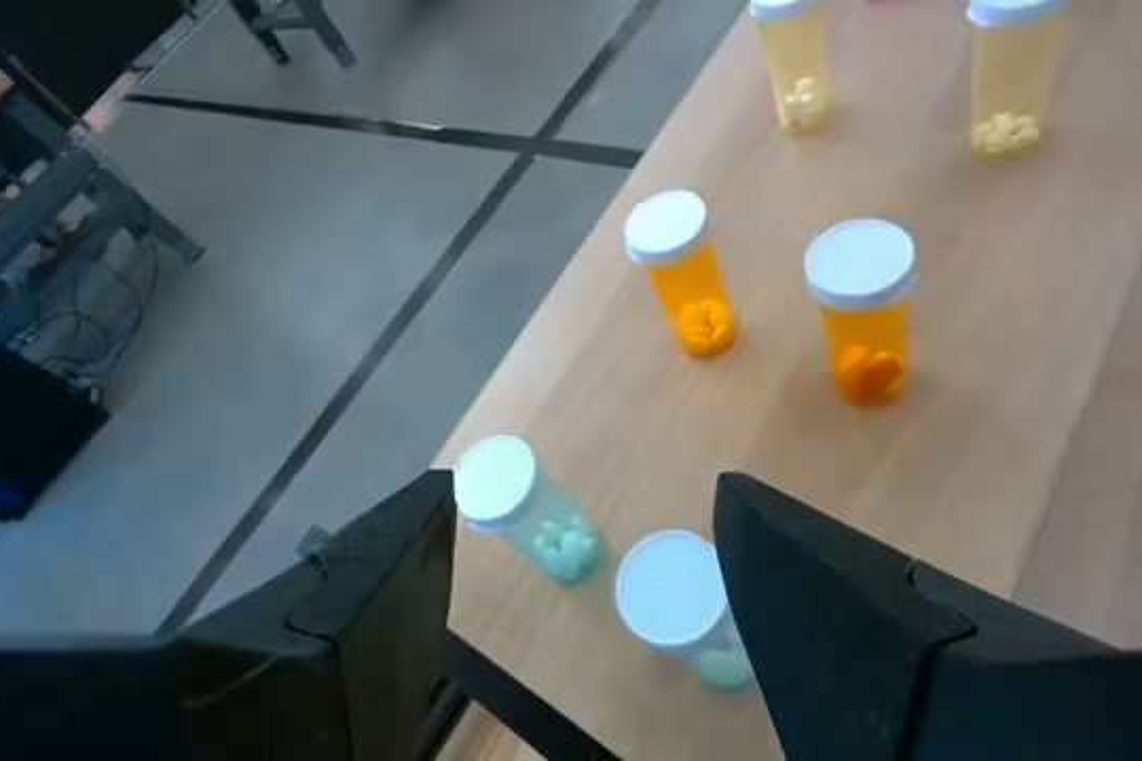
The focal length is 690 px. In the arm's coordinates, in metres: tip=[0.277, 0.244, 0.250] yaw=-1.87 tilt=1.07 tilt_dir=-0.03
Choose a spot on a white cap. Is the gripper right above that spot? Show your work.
White cap: pixel (861, 254)
Where the gripper would land: (691, 613)
Error right in the picture: about 0.059 m
Error up in the picture: about 0.085 m
Picture right, in the arm's axes = (cos(yaw), sin(yaw)) = (cos(-1.87), sin(-1.87)) = (-0.295, -0.956)
Picture up, in the arm's axes = (-sin(yaw), cos(yaw)) = (0.956, -0.295)
Move = error right * picture right + error up * picture up = 0.059 * (-0.295, -0.956) + 0.085 * (0.956, -0.295) = (0.064, -0.081) m
New position = tip + move = (0.277, 0.244) + (0.064, -0.081) = (0.341, 0.163) m
Distance to move = sqrt(0.064^2 + (-0.081)^2) = 0.103 m
Lined up (within 0.02 m)? 0.103 >= 0.02, so no
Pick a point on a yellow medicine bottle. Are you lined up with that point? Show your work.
Yellow medicine bottle: pixel (669, 246)
Where the gripper would land: (691, 613)
Error right in the picture: about 0.010 m, after correcting for the viewing angle (in raw pixels, the point is left of the landing spot)
Error up in the picture: about 0.110 m
Picture right, in the arm's axes = (cos(yaw), sin(yaw)) = (cos(-1.87), sin(-1.87)) = (-0.295, -0.956)
Picture up, in the arm's axes = (-sin(yaw), cos(yaw)) = (0.956, -0.295)
Move = error right * picture right + error up * picture up = 0.010 * (-0.295, -0.956) + 0.110 * (0.956, -0.295) = (0.102, -0.042) m
New position = tip + move = (0.277, 0.244) + (0.102, -0.042) = (0.379, 0.202) m
Distance to move = sqrt(0.102^2 + (-0.042)^2) = 0.110 m
Lined up (within 0.02 m)? 0.110 >= 0.02, so no
